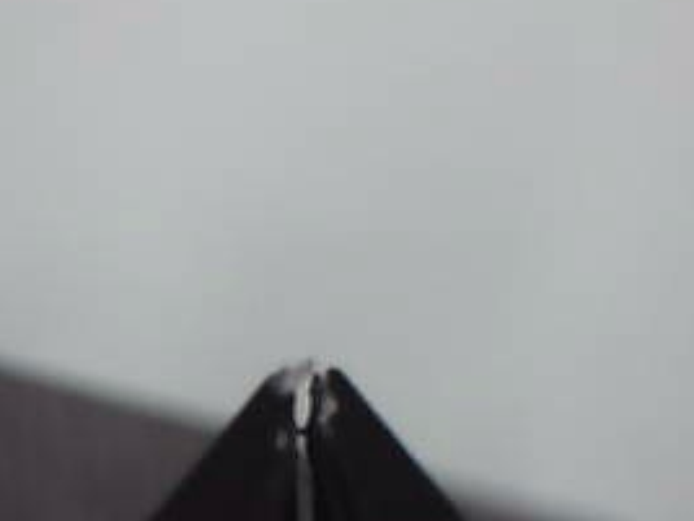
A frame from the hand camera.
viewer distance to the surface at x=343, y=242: 92 cm
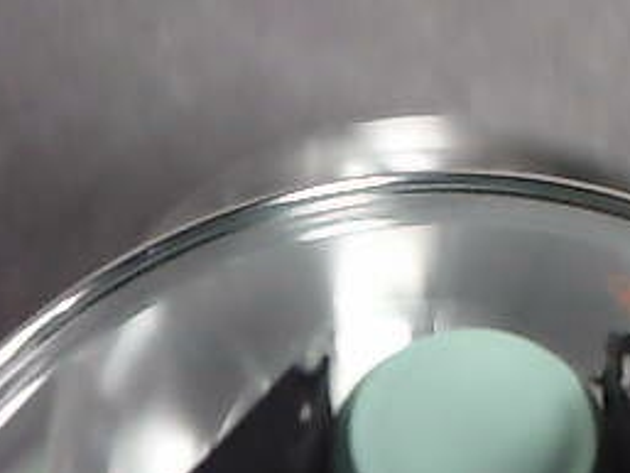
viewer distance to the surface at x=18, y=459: 17 cm
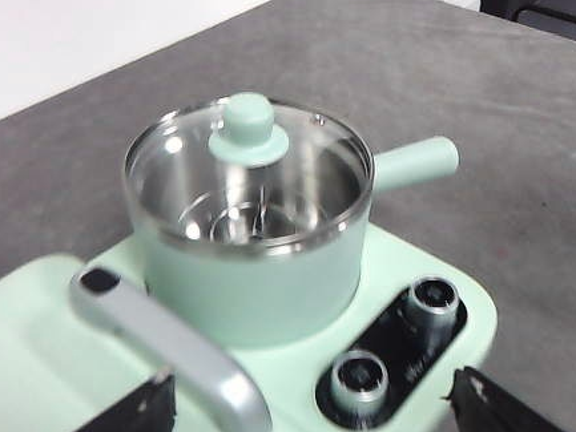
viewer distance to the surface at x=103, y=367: 34 cm
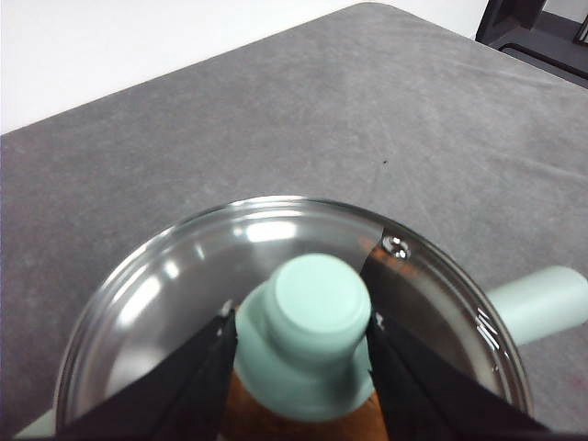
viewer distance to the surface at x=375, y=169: 44 cm
